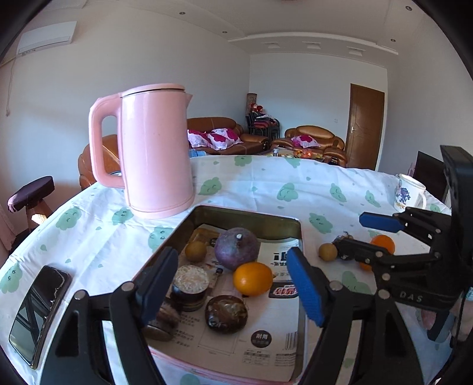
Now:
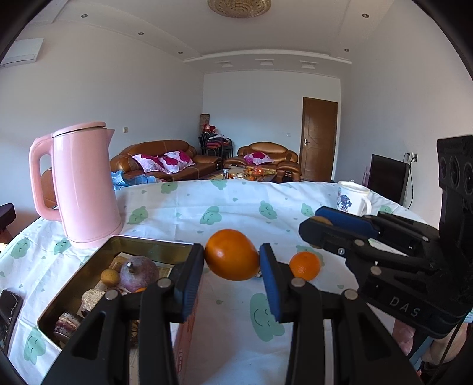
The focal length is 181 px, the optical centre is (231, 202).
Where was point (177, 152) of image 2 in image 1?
[225, 130]
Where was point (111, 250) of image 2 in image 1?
[194, 221]
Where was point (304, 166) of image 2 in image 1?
[349, 154]
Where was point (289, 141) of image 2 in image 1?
[336, 127]
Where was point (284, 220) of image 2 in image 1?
[354, 204]
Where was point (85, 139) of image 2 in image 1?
[162, 100]
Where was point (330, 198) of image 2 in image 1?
[389, 189]
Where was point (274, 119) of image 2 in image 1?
[322, 103]
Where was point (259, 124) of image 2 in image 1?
[307, 107]
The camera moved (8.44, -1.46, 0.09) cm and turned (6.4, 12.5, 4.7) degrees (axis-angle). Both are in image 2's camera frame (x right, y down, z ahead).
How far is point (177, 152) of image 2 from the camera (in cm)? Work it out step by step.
Match in image 1: (225, 130)
Lens distortion: small
With the camera's turn undone = (225, 130) rotated by (-6.4, -12.5, -4.7) degrees = (180, 153)
Shift in x = 180 - 177 = 3 px, too small to triangulate
Depth ≈ 303.0 cm
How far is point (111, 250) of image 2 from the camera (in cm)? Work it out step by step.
Match in image 1: (194, 221)
Lens distortion: too large to triangulate
Depth ≈ 23.1 cm
